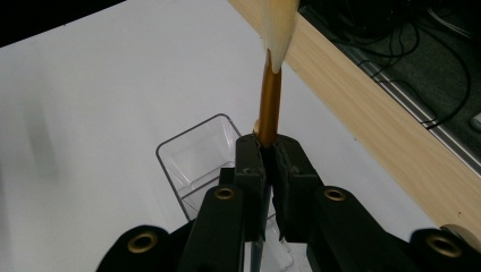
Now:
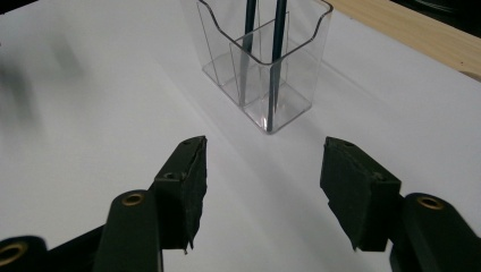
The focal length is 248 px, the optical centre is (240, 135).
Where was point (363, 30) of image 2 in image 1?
[365, 161]
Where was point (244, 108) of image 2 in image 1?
hidden
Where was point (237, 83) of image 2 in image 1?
hidden
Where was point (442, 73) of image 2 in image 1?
hidden
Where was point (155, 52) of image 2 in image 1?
[141, 147]
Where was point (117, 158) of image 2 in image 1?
out of view
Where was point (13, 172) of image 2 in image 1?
out of view
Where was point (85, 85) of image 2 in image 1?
[62, 179]
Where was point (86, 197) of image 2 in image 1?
out of view
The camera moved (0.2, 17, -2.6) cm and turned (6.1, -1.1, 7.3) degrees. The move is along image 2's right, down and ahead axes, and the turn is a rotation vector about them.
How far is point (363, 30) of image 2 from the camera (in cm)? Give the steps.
In image 1: (365, 161)
Lens distortion: small
Corrected for the turn = (365, 161) rotated by (-6.1, 1.1, -7.3) degrees = (377, 171)
Shift in y = 171 - 30 = 141 px
Pixels from centre = 171 - 135 = 36 px
Depth = (focal length * move down - pixels from centre * move ahead) / shift = (248 * 17 - 36 * (-2.6)) / 141 = (4216 - (-93.6)) / 141 = 4309.6 / 141 = 30.6 cm
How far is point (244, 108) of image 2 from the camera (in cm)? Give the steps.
In image 1: hidden, so can't triangulate
Estimated depth ~ 24.2 cm
